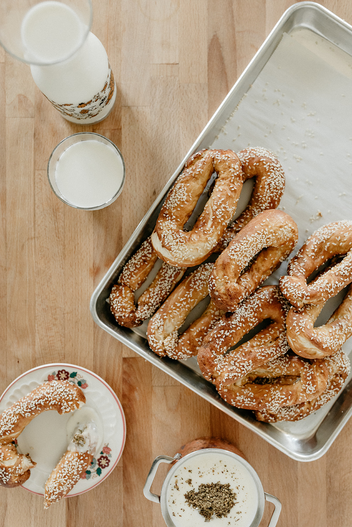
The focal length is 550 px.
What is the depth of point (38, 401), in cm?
64.4
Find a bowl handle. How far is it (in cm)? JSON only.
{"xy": [153, 476], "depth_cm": 60.9}
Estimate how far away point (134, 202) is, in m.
0.673
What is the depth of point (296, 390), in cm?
62.1
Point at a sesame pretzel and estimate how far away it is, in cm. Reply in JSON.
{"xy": [186, 203], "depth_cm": 61.4}
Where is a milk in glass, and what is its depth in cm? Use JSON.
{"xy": [89, 174], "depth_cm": 63.3}
